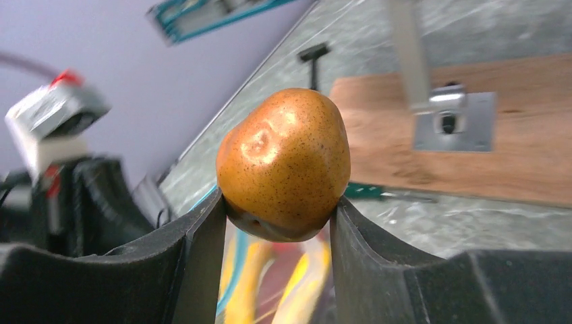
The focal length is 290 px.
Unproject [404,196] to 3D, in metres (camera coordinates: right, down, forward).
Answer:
(0.161, 0.051, 0.415)

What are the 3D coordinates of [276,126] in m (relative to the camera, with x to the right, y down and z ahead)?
(-0.006, -0.013, 0.111)

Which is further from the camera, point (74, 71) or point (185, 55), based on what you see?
point (185, 55)

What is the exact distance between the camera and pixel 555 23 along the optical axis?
435 millimetres

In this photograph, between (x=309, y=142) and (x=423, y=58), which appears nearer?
(x=309, y=142)

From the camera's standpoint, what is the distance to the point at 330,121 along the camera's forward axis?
0.113 m

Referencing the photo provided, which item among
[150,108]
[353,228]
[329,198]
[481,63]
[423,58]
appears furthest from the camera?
[150,108]

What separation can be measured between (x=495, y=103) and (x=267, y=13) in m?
0.603

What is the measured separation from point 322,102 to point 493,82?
0.426m

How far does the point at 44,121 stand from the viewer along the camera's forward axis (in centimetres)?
20.6

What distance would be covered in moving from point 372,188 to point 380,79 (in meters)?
0.216

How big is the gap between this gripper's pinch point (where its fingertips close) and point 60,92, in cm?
18.1

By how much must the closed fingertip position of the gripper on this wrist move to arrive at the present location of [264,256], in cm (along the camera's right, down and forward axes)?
(-2.9, 10.3, 22.4)

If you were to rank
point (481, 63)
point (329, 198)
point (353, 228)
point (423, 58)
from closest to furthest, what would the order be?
1. point (353, 228)
2. point (329, 198)
3. point (423, 58)
4. point (481, 63)

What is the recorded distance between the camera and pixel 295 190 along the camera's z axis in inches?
4.37

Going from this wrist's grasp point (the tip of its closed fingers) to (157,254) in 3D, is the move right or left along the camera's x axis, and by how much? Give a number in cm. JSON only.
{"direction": "left", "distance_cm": 2.6}

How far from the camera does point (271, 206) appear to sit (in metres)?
0.114

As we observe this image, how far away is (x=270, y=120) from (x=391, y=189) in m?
0.354

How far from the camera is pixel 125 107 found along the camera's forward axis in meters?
0.666

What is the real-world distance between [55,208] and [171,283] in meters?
0.199

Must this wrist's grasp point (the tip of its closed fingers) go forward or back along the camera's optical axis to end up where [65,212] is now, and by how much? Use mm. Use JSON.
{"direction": "forward", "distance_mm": 67}

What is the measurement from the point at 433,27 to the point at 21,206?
0.642 m

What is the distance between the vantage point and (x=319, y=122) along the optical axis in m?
0.111

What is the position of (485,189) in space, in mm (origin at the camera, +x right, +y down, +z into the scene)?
(241, 36, 360)

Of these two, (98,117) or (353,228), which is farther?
(98,117)

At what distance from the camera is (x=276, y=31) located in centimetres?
82.0

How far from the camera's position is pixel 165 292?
71 mm
